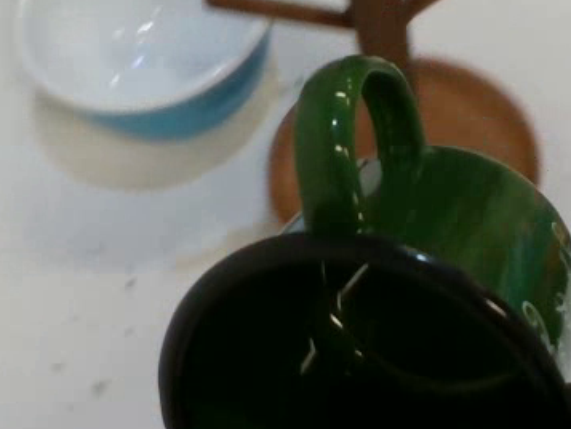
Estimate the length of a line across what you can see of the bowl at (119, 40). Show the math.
True span ≈ 14.8 cm
Edge pixels: (16, 24), (267, 24)
Apparent span = 267 − 16 = 251 px
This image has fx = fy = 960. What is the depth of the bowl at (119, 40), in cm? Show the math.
Distance = focal length × true span / apparent span = 960 × 14.8 / 251 = 56.6 cm
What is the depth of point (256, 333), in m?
0.211
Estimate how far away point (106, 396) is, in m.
0.495
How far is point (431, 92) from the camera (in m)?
0.556
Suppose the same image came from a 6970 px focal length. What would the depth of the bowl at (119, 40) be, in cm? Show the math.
Distance = focal length × true span / apparent span = 6970 × 14.8 / 251 = 411.0 cm
